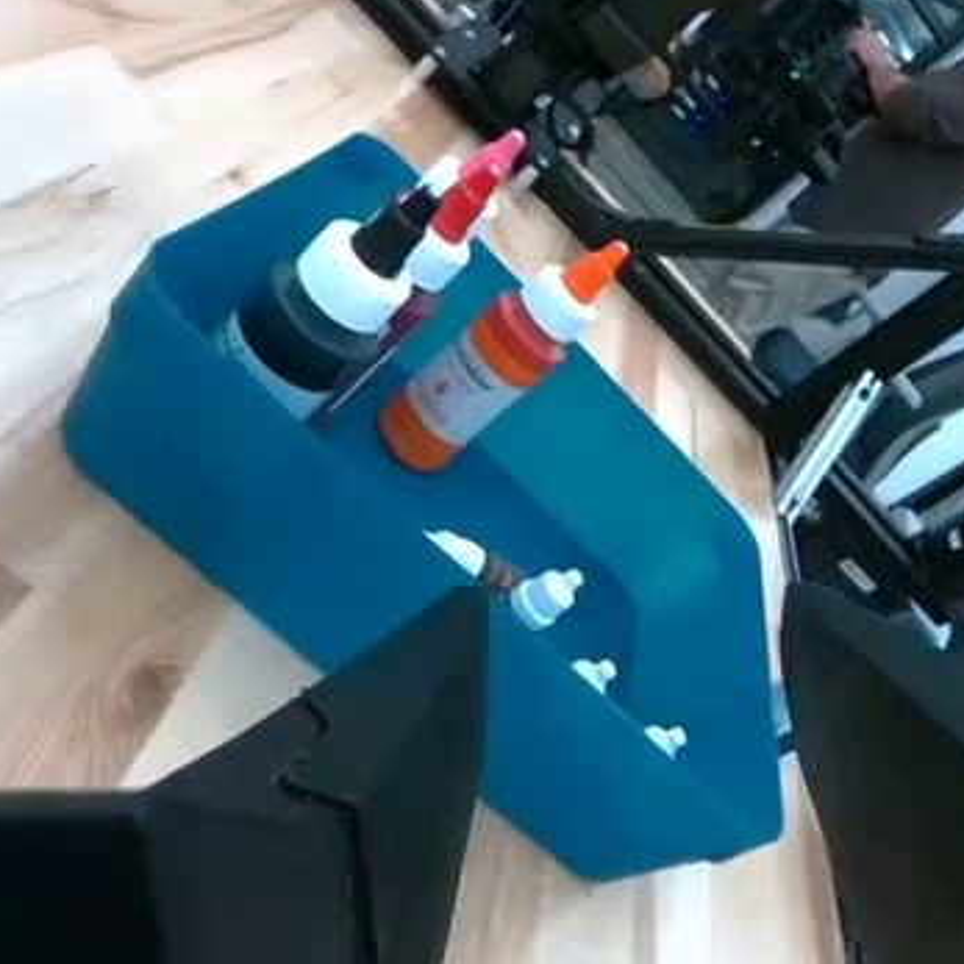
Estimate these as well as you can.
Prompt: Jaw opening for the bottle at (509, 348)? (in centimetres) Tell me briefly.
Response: About 3.2 centimeters.

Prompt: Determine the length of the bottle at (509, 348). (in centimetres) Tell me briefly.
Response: Roughly 12.2 centimeters at its longest.

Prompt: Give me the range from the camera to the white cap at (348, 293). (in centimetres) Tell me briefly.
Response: Maybe 23.1 centimeters.

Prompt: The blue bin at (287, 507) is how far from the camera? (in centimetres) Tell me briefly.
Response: Depth: 24.1 centimeters.

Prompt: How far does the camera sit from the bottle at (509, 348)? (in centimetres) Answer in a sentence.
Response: It's 33.4 centimeters away.

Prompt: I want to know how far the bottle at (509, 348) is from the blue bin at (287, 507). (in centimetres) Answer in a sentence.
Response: That's roughly 12.1 centimeters.

